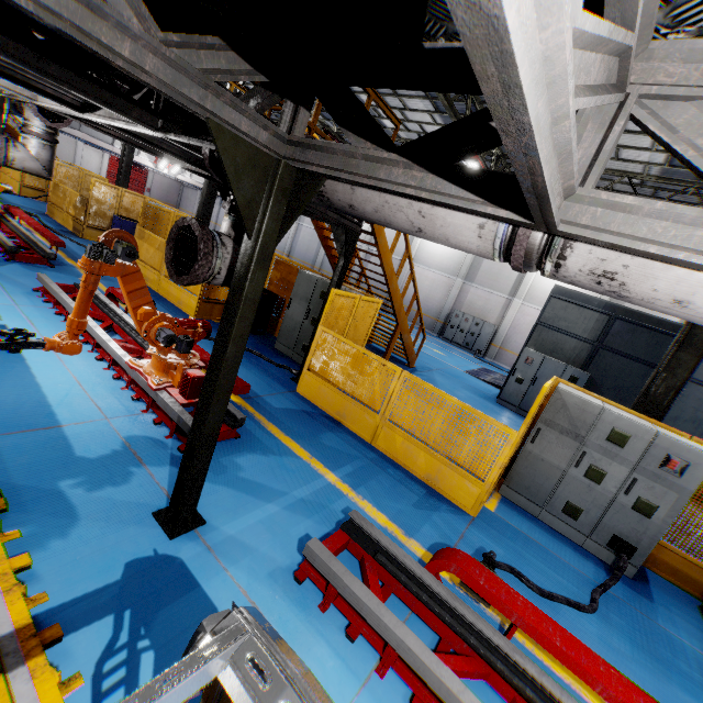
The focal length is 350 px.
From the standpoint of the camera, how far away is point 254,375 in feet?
24.0

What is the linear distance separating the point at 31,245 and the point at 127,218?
5375 millimetres

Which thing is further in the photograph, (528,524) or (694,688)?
(528,524)

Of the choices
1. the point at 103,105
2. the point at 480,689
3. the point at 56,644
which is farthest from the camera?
the point at 103,105

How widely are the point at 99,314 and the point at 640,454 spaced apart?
382 inches

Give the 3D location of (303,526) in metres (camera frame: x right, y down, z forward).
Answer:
(-0.54, 1.97, 3.96)

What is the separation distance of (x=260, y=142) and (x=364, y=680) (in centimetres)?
412

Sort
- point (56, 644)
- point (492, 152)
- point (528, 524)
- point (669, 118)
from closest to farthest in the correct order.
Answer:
point (669, 118) < point (56, 644) < point (528, 524) < point (492, 152)

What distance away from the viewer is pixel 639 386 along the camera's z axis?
11.0 metres

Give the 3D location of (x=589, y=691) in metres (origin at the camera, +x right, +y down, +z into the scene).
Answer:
(2.25, 3.22, 3.33)

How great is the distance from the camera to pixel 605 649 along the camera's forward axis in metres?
3.87

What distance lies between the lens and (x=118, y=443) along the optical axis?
4.12 meters

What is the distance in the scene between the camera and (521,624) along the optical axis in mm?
3080

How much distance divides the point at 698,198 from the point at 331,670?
1650 cm

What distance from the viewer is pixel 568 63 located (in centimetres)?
89

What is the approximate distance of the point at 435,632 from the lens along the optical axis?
3.33 meters

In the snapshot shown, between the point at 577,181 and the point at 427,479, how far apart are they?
5.10 metres

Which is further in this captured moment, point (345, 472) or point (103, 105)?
point (345, 472)

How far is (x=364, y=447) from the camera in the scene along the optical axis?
6137mm

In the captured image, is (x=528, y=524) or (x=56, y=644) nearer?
(x=56, y=644)

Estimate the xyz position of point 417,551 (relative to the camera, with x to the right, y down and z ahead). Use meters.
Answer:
(0.80, 2.41, 4.23)

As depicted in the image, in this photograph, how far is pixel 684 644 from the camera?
4.41 m

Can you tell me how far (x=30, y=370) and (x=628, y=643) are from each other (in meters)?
8.25
